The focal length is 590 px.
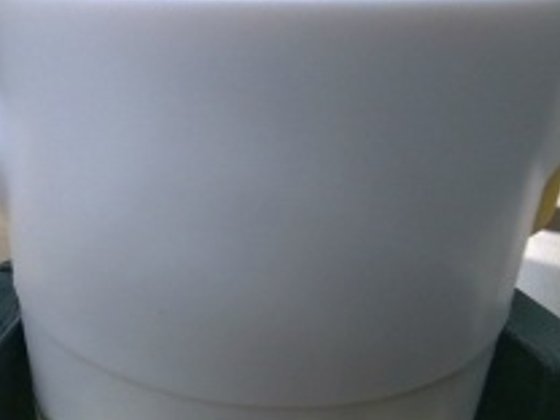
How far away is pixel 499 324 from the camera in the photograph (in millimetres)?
78

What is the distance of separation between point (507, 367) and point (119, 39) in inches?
2.58

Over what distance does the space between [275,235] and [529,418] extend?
47mm

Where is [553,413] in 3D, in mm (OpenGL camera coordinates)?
(33, -25, -77)

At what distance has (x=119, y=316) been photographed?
5.8 centimetres

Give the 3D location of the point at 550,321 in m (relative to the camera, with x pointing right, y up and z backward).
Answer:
(0.036, -0.015, -0.085)

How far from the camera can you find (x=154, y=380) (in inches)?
2.35

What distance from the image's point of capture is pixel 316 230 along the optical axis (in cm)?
5.3

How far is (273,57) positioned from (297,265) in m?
0.019

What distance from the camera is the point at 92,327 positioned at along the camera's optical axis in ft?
0.197

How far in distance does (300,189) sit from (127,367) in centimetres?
2.7

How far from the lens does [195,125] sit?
4.9cm

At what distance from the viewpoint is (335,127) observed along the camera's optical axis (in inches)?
1.96

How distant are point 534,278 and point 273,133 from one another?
33.2 cm

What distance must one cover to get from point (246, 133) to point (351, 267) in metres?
0.016

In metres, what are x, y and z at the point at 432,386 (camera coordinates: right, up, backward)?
(0.017, -0.020, -0.069)

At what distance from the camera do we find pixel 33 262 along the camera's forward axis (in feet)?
0.208

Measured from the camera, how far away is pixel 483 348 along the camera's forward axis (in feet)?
0.246
